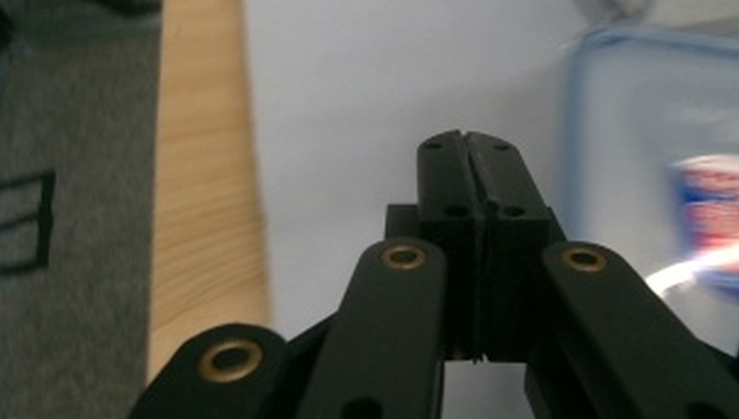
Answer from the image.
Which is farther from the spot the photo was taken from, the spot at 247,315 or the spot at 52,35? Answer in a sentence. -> As for the spot at 247,315 and the spot at 52,35, the farther away is the spot at 52,35.
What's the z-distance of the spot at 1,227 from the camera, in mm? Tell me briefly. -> The depth of the spot at 1,227 is 991 millimetres.
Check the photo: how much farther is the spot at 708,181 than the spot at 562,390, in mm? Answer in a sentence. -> Relative to the spot at 562,390, the spot at 708,181 is further back by 99 millimetres.
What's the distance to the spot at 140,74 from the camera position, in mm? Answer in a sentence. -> Along the camera's viewing axis, the spot at 140,74 is 1164 millimetres out.
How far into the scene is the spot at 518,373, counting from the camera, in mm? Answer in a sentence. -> The range from the camera to the spot at 518,373 is 147 millimetres.
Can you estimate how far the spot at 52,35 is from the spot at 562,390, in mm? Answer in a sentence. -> A straight line from the spot at 562,390 to the spot at 52,35 would be 1431 millimetres long.
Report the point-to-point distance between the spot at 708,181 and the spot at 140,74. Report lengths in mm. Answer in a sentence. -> The spot at 708,181 and the spot at 140,74 are 1192 millimetres apart.
